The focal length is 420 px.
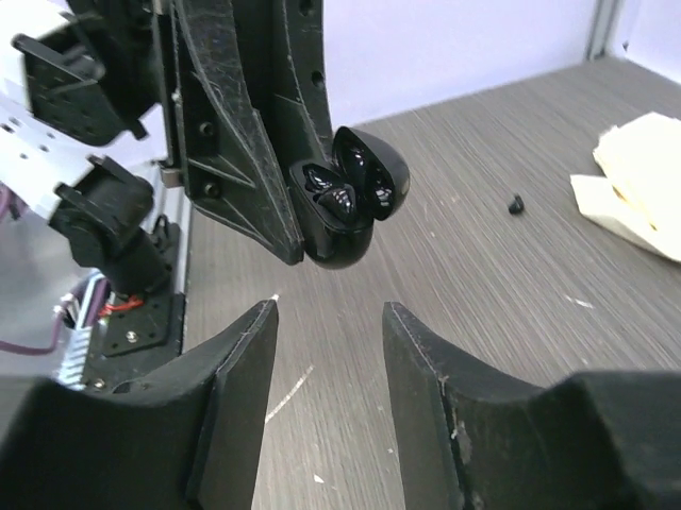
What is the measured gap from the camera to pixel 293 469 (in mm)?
318

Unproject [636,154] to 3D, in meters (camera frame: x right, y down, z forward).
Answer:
(0.305, -0.107, 0.418)

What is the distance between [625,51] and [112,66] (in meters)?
0.780

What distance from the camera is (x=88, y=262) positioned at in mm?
418

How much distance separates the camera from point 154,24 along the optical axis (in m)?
0.183

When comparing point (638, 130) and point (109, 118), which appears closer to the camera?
point (109, 118)

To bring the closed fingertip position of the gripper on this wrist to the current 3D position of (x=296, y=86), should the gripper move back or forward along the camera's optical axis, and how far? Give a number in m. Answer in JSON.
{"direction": "forward", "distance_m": 0.041}

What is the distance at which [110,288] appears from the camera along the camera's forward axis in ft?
1.669

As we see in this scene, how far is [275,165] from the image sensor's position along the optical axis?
171 millimetres

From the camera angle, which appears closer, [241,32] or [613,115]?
[241,32]

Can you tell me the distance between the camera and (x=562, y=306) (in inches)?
14.62

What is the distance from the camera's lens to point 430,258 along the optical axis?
1.448 feet

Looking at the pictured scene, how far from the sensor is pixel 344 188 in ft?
0.480

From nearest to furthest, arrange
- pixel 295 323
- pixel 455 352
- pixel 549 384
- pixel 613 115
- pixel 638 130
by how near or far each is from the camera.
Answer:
pixel 455 352
pixel 549 384
pixel 295 323
pixel 638 130
pixel 613 115

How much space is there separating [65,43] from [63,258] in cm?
39.3

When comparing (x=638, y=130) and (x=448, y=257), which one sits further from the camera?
(x=638, y=130)

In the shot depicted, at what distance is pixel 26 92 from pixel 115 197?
0.133 meters

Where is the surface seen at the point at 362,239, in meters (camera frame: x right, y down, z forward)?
(0.010, -0.007, 0.148)

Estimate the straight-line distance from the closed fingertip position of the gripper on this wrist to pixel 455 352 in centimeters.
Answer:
6.2

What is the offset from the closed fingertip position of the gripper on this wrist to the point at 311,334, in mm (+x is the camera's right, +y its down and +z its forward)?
(-21, 54, 254)

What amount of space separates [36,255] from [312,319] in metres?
0.446

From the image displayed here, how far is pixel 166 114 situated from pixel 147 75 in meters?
0.084

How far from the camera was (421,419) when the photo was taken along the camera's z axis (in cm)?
8.1

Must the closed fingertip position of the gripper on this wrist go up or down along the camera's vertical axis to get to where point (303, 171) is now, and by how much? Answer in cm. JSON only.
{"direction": "up", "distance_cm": 5.3}

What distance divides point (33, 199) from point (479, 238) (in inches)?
17.13

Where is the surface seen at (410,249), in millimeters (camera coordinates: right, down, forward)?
(82, -12, 457)

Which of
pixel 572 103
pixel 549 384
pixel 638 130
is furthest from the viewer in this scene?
pixel 572 103
